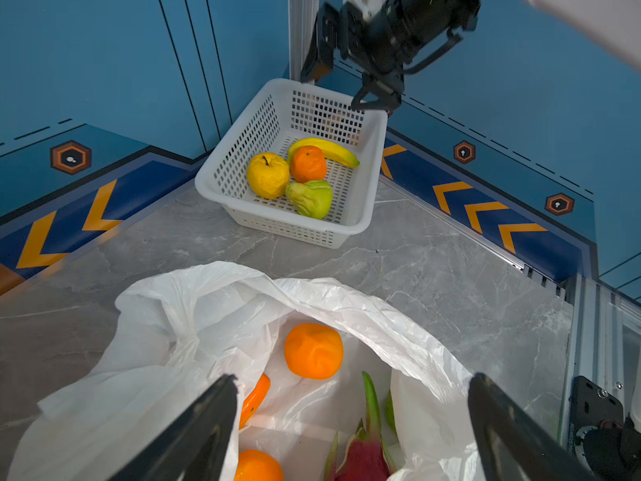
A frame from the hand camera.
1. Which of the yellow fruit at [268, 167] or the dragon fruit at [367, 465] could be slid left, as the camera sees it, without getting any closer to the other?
The yellow fruit.
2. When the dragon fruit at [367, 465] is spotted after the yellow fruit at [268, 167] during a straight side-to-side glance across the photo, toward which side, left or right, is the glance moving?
Right.
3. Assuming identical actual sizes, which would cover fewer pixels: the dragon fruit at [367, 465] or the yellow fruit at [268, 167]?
The yellow fruit.
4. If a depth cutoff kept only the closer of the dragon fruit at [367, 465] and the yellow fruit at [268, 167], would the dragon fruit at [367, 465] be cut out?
No.
